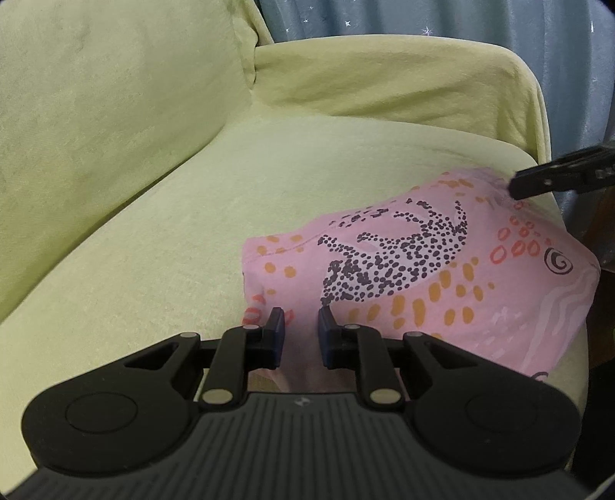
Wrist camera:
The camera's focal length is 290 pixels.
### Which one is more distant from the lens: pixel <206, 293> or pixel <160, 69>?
Pixel <160, 69>

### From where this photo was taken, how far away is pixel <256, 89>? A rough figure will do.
612 mm

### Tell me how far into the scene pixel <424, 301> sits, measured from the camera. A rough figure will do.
161 mm

